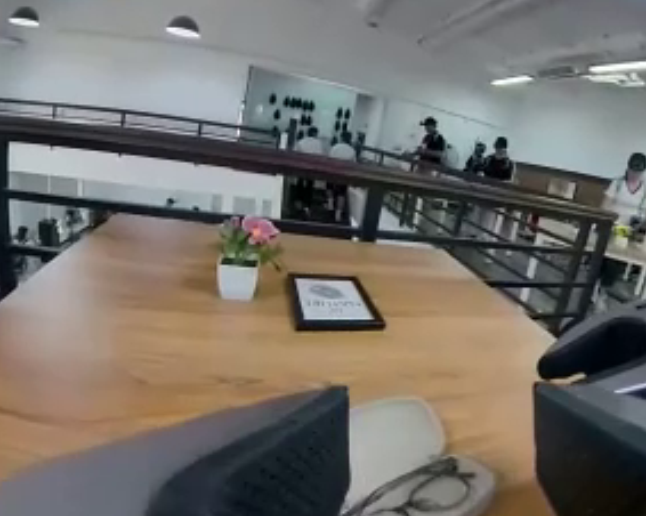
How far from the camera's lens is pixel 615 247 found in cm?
172.3

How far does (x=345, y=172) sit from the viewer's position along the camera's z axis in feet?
3.52

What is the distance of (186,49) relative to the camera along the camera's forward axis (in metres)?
5.02

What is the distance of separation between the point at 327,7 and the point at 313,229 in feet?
17.47

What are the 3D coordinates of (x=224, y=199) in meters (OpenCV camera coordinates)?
(-1.548, -0.880, 5.544)

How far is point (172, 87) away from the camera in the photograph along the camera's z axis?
5.22 m

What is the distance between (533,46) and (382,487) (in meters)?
5.89

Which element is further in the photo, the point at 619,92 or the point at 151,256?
the point at 619,92

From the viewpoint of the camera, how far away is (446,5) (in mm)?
4062

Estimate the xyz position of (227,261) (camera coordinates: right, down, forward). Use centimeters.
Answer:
(-16.4, 0.7, 61.4)

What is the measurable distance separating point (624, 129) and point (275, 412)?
5.71m

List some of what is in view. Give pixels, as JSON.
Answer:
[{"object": "glasses", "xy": [402, 501]}]

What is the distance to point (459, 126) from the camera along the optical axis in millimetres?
4780

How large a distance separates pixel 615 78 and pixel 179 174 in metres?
6.52

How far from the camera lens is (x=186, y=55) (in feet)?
16.59

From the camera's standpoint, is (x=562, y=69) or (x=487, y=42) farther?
(x=487, y=42)

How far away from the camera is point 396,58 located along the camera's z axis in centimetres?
502.5

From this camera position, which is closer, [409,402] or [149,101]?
[409,402]
